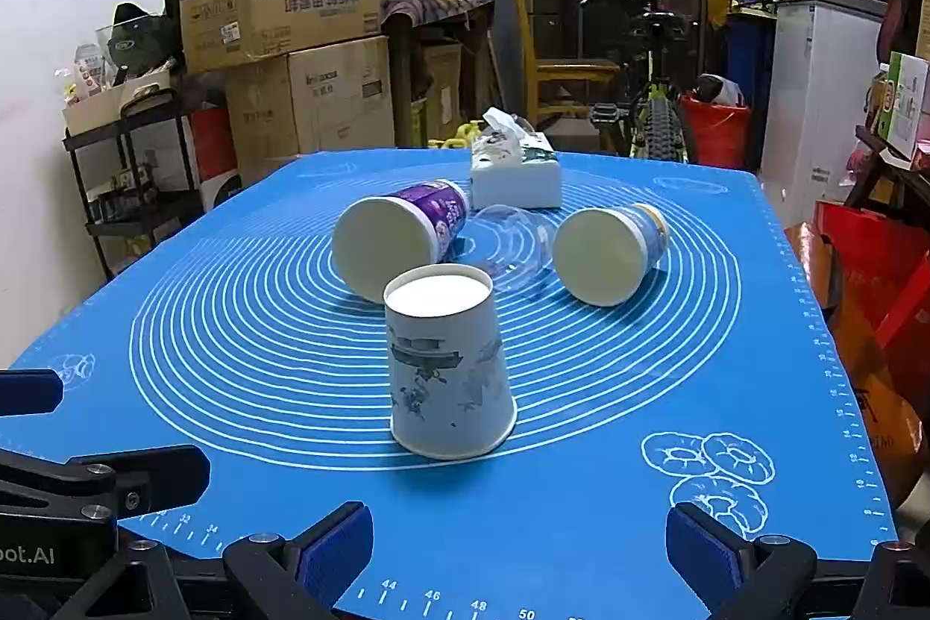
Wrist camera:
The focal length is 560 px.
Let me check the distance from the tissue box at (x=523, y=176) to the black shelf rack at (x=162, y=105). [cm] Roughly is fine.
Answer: Just about 106 cm.
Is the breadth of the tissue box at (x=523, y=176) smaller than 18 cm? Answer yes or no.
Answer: Yes.
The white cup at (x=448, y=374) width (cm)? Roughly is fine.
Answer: It's about 5 cm across.
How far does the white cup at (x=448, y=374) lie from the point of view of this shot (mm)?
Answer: I'd say 249 mm.
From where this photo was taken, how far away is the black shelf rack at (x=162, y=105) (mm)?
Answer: Estimated at 982 mm.
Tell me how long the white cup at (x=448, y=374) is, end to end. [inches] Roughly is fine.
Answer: Maybe 4 in.
